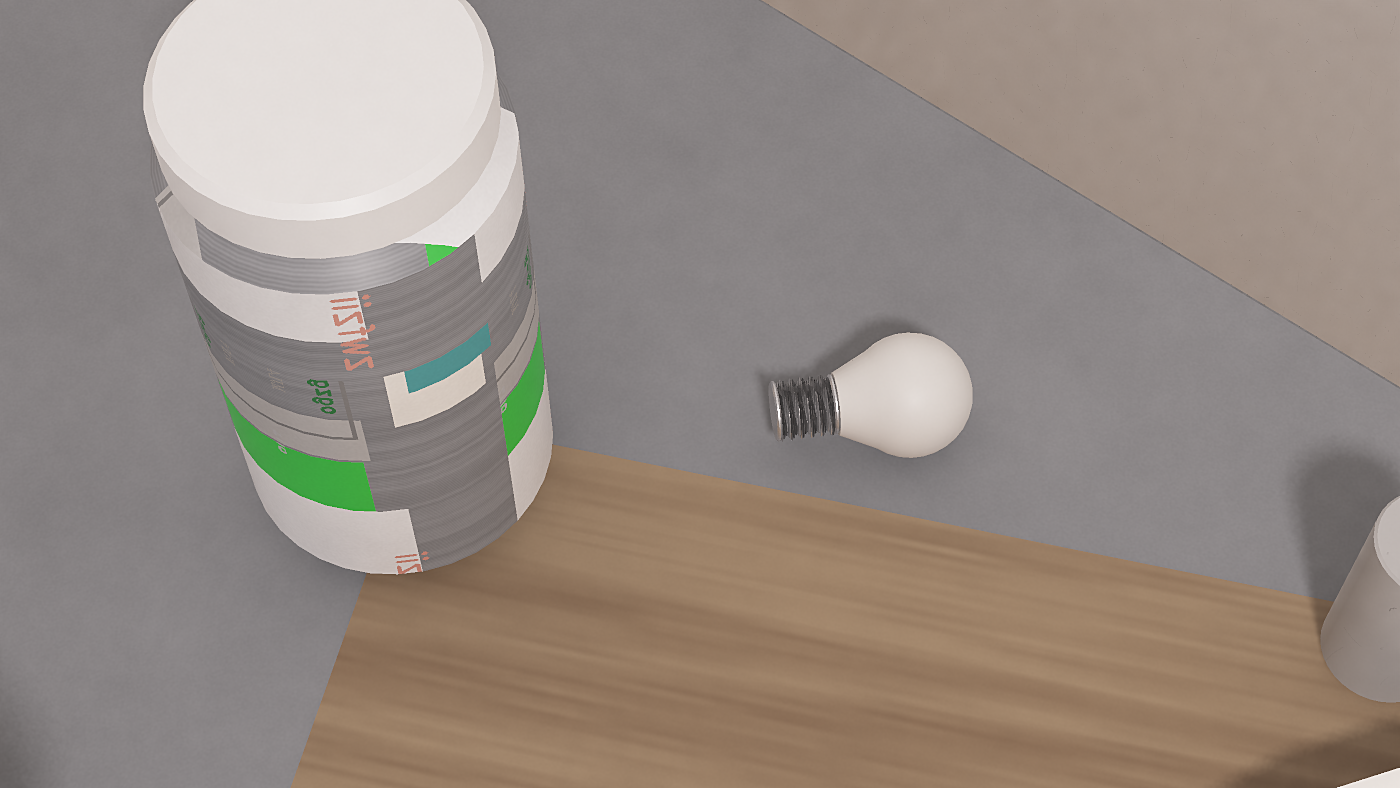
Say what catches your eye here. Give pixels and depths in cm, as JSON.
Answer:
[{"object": "jar", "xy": [358, 267], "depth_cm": 39.1}]

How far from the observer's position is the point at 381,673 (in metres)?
0.47

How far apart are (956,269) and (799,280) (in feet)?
0.12

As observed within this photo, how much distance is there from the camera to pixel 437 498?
0.46 meters

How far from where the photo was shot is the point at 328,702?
1.544 ft

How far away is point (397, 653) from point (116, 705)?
0.196ft

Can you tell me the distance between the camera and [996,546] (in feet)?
1.61

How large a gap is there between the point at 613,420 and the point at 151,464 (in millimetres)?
105

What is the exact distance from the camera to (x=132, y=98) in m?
0.56

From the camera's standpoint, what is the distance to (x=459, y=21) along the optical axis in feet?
1.31

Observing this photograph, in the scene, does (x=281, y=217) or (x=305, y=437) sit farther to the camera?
(x=305, y=437)

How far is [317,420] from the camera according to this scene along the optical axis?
42.8 cm

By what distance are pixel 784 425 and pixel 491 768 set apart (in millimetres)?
98

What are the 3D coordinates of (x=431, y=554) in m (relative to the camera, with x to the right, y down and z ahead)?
(-0.057, 0.034, 0.475)

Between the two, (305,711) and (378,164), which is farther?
(305,711)

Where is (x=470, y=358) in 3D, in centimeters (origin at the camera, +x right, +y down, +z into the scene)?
(-4.4, -0.7, 42.5)

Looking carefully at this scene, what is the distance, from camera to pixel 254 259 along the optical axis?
0.39 metres
